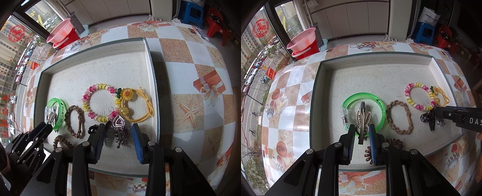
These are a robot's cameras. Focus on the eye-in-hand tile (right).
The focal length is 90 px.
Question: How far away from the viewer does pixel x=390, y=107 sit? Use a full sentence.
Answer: The camera depth at pixel x=390, y=107 is 0.157 m.

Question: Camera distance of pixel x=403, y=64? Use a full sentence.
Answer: Pixel x=403, y=64 lies at roughly 0.203 m from the camera.

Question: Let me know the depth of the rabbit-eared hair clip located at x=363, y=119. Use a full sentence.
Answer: The distance from the camera to the rabbit-eared hair clip located at x=363, y=119 is 0.138 m.

